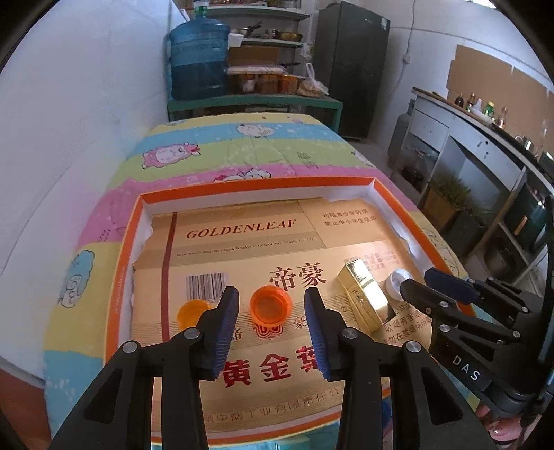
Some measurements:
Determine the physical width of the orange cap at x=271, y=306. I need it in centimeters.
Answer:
3.1cm
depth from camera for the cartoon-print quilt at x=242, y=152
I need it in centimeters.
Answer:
35.4cm
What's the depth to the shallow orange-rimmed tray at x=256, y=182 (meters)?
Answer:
0.232m
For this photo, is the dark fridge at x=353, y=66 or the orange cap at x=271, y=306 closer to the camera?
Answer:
the orange cap
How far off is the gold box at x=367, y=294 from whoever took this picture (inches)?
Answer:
6.0in
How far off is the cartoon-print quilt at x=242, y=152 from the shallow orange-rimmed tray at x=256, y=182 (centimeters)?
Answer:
15.4cm
